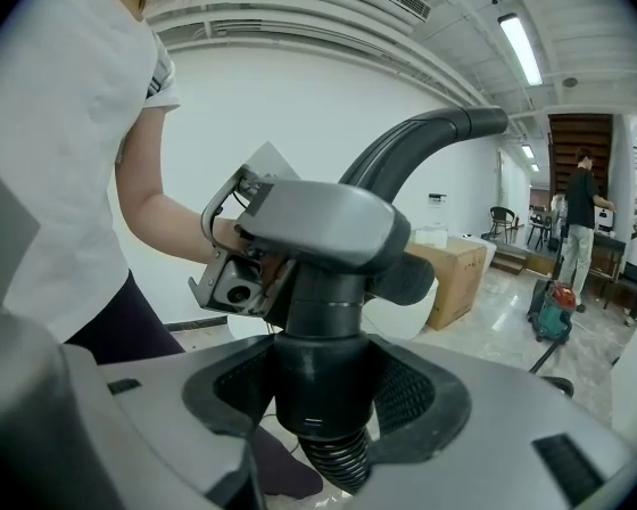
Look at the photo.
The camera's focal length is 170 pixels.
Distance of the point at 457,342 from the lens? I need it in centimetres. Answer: 100.6 cm.
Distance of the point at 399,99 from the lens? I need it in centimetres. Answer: 144.4 cm.
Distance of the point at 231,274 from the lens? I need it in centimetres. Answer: 11.6 cm.
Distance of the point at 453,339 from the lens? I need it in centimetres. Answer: 103.5 cm.
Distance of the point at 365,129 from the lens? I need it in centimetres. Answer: 142.7 cm.
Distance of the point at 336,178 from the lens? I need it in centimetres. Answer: 146.4 cm.
